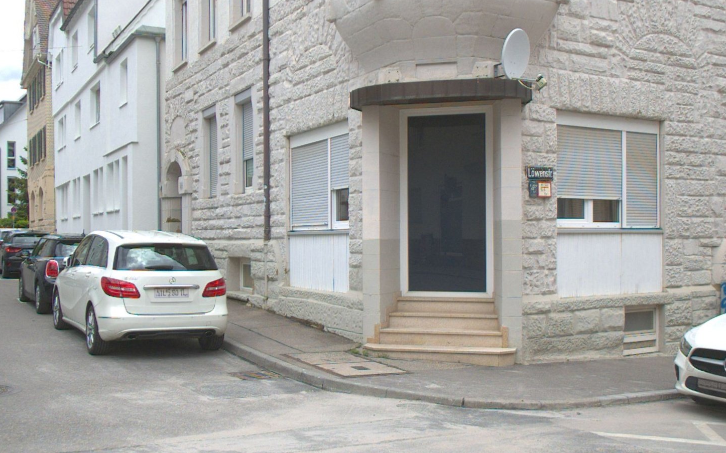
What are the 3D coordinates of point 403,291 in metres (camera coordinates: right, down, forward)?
(0.55, 0.84, 11.02)

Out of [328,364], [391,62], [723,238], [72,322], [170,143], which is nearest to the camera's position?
[328,364]

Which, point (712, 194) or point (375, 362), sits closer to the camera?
point (375, 362)

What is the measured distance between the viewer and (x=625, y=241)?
11.6 meters

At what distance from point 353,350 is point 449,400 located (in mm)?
2853

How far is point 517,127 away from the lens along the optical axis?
33.4 ft

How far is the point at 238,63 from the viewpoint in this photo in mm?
15775

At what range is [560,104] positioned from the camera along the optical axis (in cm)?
1082

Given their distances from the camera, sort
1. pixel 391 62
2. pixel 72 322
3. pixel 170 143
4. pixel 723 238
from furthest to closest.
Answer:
pixel 170 143 → pixel 723 238 → pixel 72 322 → pixel 391 62

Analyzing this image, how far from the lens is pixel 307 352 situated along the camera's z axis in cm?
1043

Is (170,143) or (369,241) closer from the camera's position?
(369,241)

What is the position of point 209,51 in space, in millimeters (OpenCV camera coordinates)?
(-3316, -3615, 17440)

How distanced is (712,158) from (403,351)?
6.01 meters

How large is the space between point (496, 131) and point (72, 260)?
6.51 meters

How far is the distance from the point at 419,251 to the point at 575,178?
230 cm

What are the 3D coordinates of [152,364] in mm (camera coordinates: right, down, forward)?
(-2598, 1629, 9905)

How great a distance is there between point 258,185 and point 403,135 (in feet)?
14.9

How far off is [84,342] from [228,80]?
6.58m

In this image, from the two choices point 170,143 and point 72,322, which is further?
point 170,143

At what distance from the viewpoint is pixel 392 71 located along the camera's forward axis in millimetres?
10378

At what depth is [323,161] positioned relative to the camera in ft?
41.5

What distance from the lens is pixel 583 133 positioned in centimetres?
1122

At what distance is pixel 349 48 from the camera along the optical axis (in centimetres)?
1154
